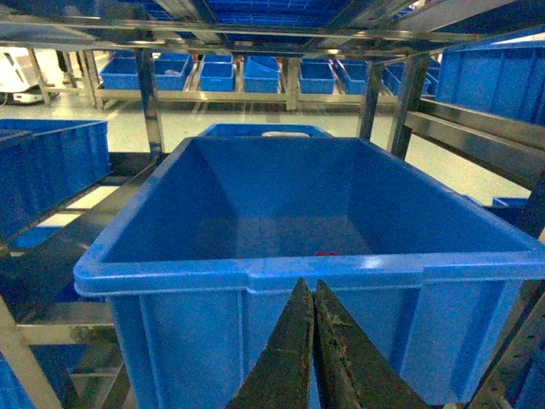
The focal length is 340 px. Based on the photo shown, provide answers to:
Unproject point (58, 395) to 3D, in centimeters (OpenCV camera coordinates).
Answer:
(-32.5, 27.2, 49.6)

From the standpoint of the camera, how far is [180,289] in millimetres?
218

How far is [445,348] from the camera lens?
280 mm

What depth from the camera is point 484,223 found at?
12.32 inches

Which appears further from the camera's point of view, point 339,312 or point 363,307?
point 363,307

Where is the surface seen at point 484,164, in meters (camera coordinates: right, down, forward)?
(0.436, -0.098, 0.717)

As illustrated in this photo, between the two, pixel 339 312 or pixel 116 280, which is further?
pixel 116 280

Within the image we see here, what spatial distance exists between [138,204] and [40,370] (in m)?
0.32

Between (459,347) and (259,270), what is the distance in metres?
0.19

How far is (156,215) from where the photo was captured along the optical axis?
1.202ft

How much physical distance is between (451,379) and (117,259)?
0.988ft

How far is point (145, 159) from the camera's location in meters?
1.08

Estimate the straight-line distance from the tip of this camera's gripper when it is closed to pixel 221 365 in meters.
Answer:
0.19

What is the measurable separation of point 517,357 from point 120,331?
2.166 feet

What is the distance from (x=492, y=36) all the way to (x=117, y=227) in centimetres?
58.3

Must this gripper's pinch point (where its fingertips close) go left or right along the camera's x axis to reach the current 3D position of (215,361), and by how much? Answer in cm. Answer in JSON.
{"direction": "left", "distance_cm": 5.7}

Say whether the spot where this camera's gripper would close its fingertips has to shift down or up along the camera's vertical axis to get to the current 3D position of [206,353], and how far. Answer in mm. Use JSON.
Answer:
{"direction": "down", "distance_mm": 82}

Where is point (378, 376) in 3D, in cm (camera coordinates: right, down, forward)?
(1.9, 3.1, 6.4)

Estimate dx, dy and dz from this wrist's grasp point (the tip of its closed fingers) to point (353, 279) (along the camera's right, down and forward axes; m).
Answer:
(0.041, 0.022, 0.124)

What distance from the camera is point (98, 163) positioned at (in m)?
1.00

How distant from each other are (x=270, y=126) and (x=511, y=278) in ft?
2.99

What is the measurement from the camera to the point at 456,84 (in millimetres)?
1001

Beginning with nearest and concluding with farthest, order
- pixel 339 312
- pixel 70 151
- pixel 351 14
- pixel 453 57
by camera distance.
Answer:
pixel 339 312 < pixel 351 14 < pixel 70 151 < pixel 453 57

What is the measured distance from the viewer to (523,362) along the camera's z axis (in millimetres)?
602

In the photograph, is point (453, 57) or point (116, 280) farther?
point (453, 57)

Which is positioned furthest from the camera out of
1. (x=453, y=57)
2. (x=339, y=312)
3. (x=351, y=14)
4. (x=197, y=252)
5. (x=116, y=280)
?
(x=453, y=57)

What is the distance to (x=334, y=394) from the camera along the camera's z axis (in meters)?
0.07
